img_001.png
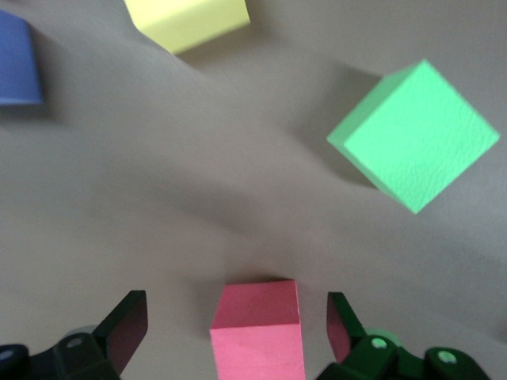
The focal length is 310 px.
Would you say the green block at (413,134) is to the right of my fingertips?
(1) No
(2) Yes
2
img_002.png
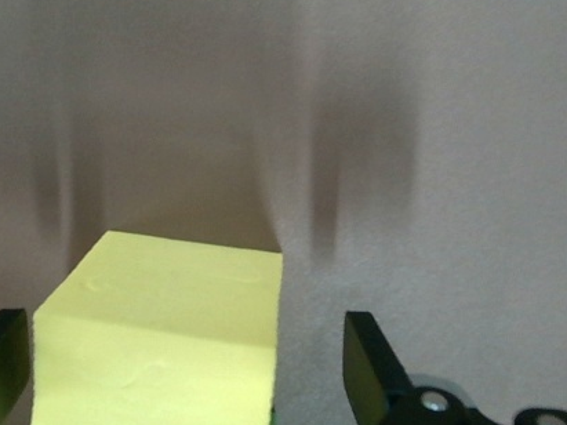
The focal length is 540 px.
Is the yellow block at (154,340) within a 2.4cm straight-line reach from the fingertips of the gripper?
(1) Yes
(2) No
2
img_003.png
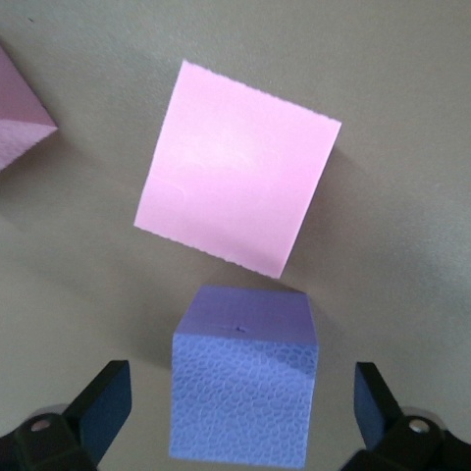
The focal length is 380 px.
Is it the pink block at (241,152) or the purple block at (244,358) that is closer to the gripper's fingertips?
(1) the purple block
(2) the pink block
1
